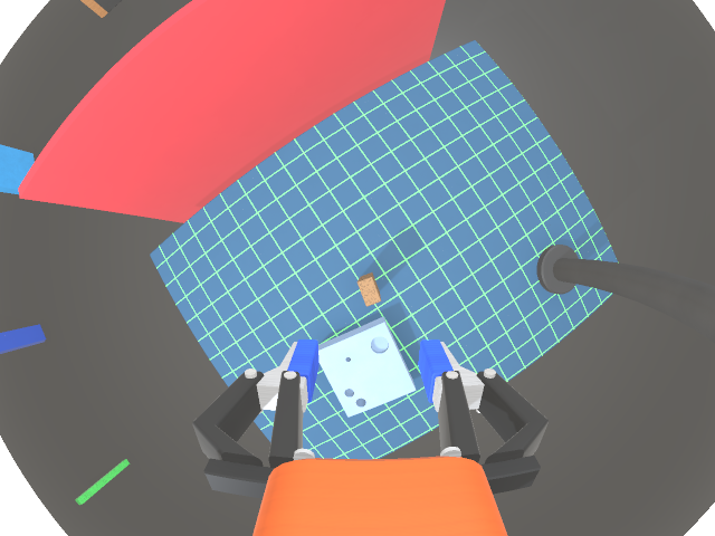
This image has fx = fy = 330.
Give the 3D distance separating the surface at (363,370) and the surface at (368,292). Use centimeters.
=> Roughly 15 cm
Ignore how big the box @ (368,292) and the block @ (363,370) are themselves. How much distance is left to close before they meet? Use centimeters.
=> Roughly 4 cm
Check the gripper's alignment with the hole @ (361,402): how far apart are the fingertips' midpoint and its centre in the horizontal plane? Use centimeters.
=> Roughly 20 cm
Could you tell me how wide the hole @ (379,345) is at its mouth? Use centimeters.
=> Roughly 3 cm
